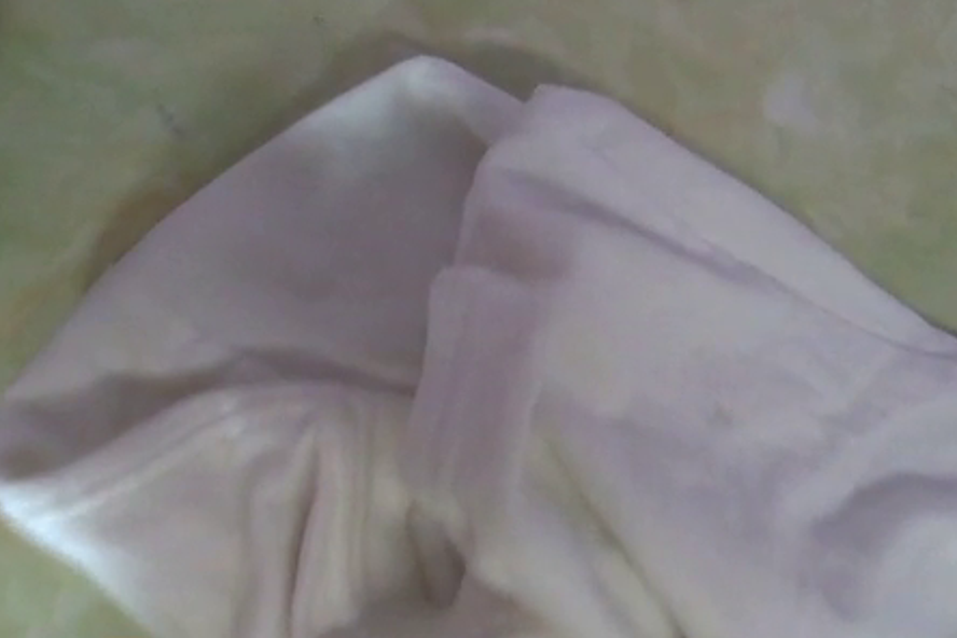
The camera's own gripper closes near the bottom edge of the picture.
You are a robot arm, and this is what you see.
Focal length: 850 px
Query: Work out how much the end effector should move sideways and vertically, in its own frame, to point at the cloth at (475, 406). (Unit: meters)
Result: right: 0.012 / down: 0.023
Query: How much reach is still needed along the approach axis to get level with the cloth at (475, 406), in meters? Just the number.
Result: 0.086
